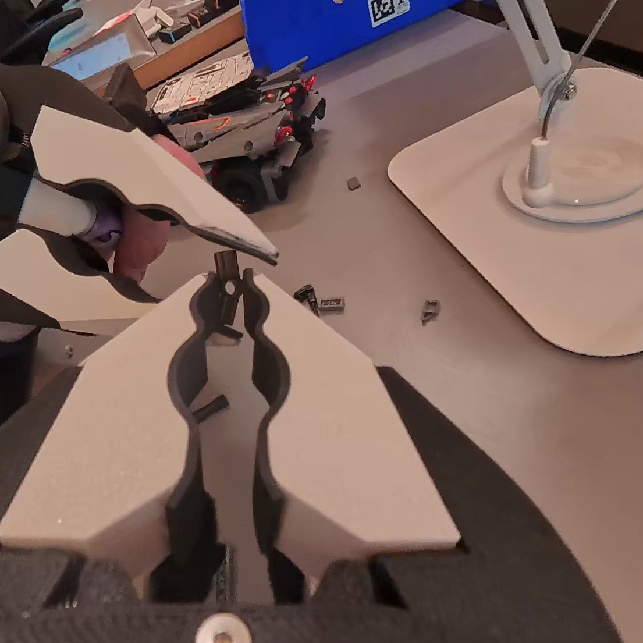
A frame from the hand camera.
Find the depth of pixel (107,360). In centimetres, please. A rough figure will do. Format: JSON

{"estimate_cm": 9}

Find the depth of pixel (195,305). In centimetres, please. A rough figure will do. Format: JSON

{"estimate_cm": 11}

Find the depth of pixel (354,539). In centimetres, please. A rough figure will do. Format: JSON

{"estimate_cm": 7}

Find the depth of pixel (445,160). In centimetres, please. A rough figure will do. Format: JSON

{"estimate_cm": 37}

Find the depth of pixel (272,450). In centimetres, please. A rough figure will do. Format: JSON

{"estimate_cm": 8}

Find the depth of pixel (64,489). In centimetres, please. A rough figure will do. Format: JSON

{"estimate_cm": 6}

